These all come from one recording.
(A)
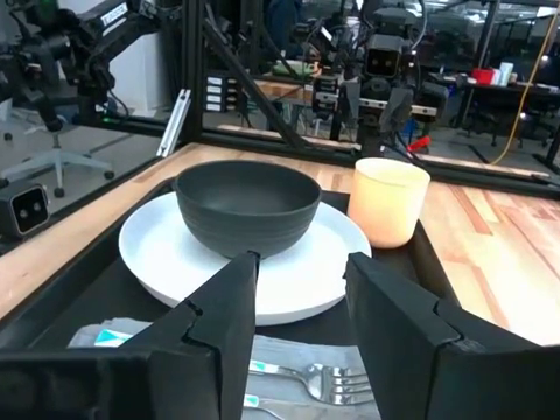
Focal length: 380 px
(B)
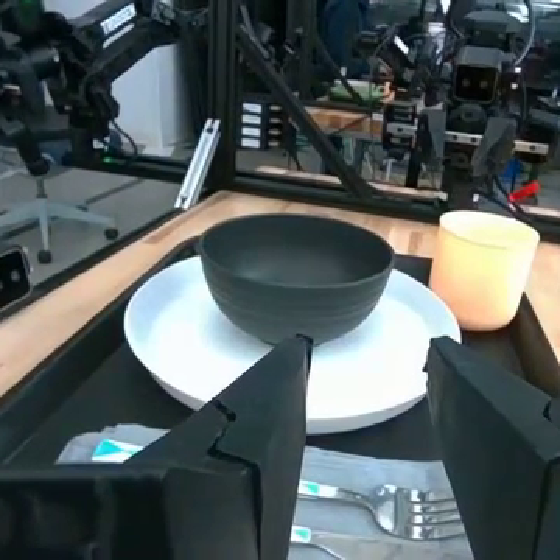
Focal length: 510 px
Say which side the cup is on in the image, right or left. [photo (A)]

Right

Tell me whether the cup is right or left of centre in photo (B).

Right

